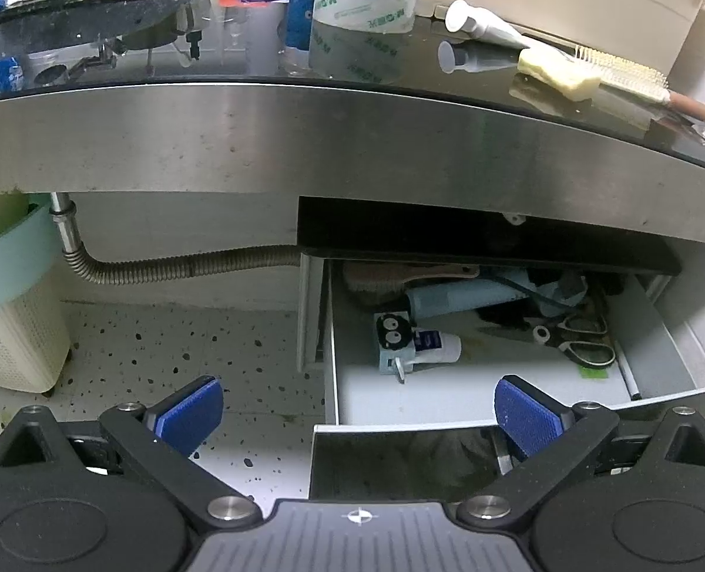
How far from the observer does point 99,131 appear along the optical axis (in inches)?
8.07

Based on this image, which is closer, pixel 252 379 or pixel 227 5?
pixel 227 5

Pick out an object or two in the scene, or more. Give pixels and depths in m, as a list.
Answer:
- cream basket (2,344): 0.635 m
- counter (301,139): 0.223 m
- drawer (478,396): 0.449 m

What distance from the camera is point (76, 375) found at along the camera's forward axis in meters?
0.873

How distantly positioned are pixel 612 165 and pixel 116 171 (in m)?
0.310

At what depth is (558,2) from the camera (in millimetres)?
340

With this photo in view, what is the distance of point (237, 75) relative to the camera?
199 mm

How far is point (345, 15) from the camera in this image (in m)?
0.279

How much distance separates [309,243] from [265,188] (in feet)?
0.453

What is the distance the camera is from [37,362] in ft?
2.370

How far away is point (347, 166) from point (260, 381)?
2.593ft

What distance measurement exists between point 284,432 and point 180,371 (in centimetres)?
28.3

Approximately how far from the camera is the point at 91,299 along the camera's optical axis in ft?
3.344

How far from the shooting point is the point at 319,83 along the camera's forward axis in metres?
0.204

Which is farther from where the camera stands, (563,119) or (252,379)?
(252,379)

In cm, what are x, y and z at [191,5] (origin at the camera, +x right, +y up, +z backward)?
(-15.2, 26.0, -32.7)

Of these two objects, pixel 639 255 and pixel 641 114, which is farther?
pixel 639 255

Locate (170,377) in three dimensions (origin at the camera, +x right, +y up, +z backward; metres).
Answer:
(-0.415, -0.210, -0.921)
